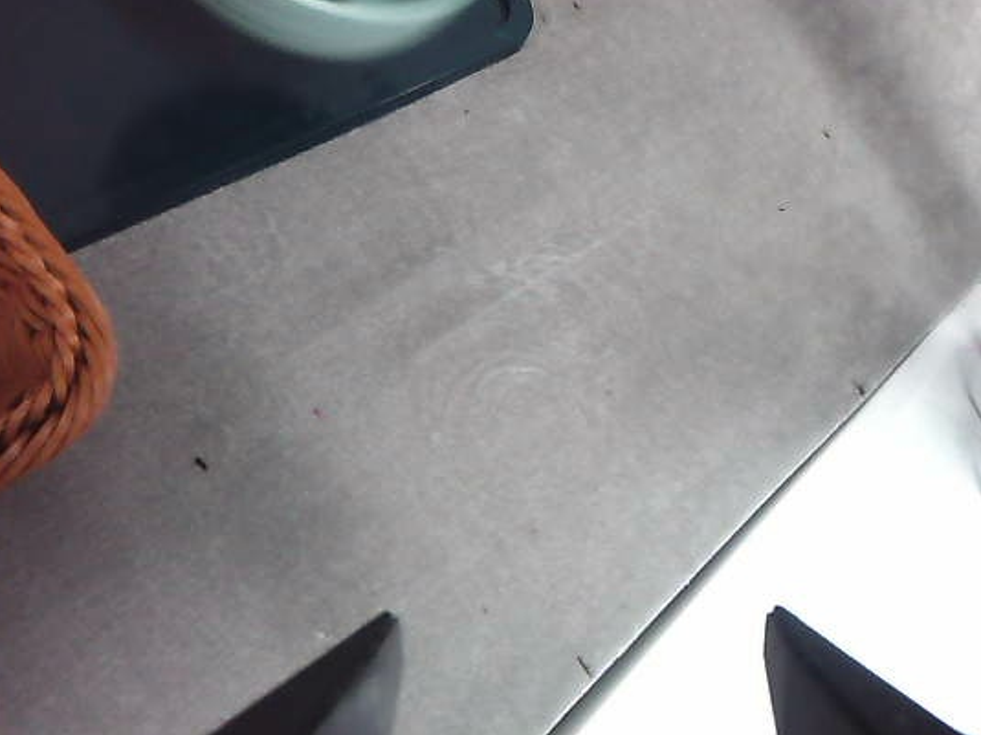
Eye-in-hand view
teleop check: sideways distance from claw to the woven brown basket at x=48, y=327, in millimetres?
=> 143 mm left
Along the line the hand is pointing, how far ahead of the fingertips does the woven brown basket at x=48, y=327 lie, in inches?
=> Roughly 4.4 in
